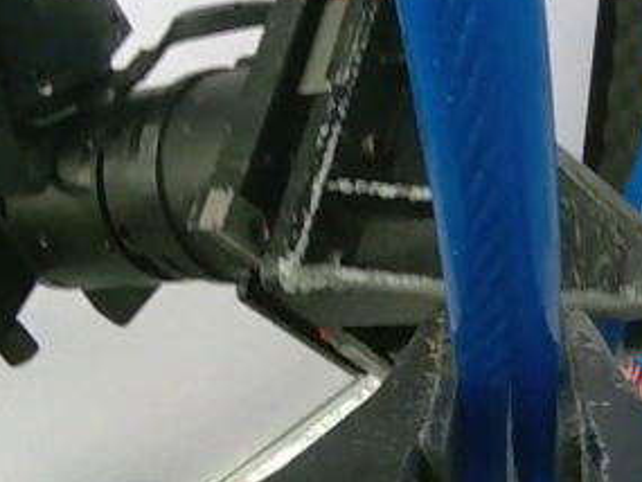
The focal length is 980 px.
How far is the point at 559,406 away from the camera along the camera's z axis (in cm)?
10.5

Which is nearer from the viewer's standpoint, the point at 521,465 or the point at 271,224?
the point at 521,465

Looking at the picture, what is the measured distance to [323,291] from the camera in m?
0.203

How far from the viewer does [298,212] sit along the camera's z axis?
21.2cm

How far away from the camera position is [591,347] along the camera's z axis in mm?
118

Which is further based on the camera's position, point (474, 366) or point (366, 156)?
point (366, 156)

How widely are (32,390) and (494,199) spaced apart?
2.497 ft

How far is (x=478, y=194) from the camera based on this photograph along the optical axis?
0.303 ft

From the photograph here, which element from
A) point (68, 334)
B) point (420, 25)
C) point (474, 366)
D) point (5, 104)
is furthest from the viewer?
point (68, 334)

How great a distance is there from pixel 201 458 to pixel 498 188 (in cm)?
82.3

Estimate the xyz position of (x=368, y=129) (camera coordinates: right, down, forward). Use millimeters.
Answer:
(11, -25, 224)

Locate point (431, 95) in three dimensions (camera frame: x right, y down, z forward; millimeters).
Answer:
(10, -13, 87)

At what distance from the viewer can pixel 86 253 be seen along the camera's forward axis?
0.284m

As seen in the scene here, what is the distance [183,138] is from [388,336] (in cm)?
7.3

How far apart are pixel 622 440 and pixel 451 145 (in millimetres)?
32

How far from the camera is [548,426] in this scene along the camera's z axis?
11.1 cm

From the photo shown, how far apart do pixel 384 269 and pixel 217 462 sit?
71.2cm

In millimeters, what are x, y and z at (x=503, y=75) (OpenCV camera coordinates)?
(16, -14, 84)

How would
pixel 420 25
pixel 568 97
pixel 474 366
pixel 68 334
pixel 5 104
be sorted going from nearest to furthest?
pixel 420 25, pixel 474 366, pixel 5 104, pixel 68 334, pixel 568 97

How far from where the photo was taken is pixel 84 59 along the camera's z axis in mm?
271

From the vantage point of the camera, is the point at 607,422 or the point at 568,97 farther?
the point at 568,97

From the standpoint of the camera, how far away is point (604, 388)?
0.343 feet
